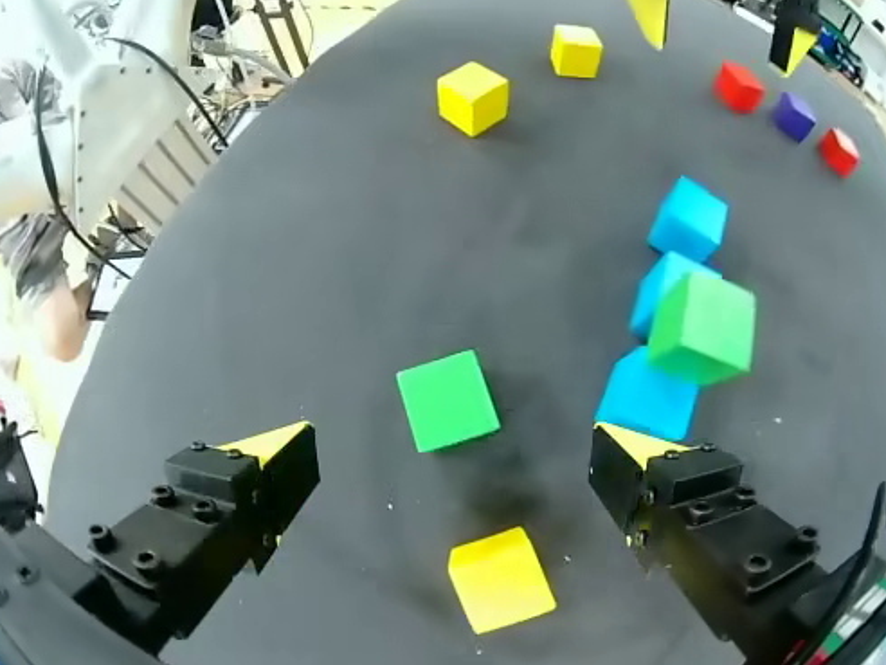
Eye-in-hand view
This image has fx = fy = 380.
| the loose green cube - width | 3.0 centimetres |
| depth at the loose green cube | 12.8 centimetres |
